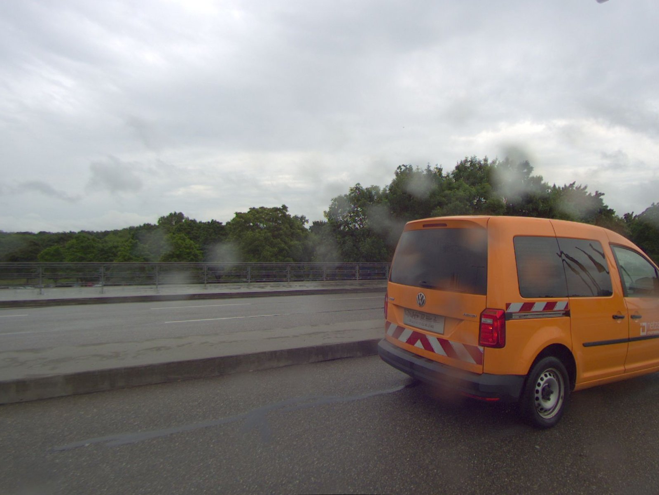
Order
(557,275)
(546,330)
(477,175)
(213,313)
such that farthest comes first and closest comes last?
(477,175)
(213,313)
(557,275)
(546,330)

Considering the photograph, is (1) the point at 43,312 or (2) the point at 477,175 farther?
(2) the point at 477,175

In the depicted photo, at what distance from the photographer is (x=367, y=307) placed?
8.88ft

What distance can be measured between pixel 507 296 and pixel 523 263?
0.60 metres

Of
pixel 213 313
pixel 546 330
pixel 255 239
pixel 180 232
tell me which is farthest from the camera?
pixel 180 232

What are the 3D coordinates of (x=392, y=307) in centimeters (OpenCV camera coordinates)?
(42, 38, 267)

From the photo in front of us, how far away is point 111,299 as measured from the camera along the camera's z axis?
14.9 meters

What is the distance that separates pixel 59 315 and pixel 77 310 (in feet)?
3.06

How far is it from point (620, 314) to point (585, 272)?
0.64 metres

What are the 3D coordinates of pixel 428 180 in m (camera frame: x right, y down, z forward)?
(7.00, -4.54, 28.51)

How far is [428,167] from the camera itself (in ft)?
95.0

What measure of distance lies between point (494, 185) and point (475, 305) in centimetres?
2978

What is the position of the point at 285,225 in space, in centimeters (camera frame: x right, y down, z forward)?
(-720, -348, 6657)

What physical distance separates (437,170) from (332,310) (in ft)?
112

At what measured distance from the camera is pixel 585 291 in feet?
12.9

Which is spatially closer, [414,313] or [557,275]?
[414,313]

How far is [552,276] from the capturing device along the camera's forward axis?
3.42 meters

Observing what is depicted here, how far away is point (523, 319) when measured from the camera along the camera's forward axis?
322 cm

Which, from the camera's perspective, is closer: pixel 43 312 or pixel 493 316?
pixel 493 316

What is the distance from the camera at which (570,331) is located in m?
3.53

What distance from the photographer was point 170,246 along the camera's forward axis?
77427 millimetres

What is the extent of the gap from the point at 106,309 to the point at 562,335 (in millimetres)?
11232

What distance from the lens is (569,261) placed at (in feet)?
11.8
